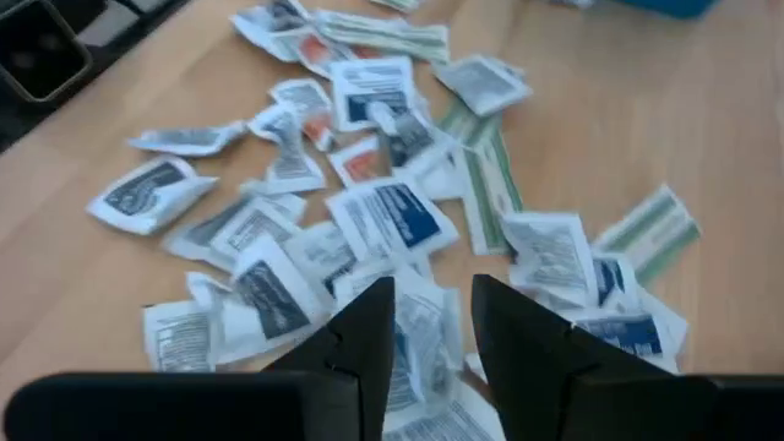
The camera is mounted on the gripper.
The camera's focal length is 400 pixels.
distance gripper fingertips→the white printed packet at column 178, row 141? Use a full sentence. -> The separation between the fingertips and the white printed packet at column 178, row 141 measures 7.2 inches.
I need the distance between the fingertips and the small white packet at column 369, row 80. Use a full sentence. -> The small white packet at column 369, row 80 sits 7.2 inches from the gripper's fingertips.
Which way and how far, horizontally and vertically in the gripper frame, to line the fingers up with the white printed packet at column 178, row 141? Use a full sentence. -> The in-plane displacement from the gripper axis to the white printed packet at column 178, row 141 amounts to 5.2 inches left and 0.8 inches up.
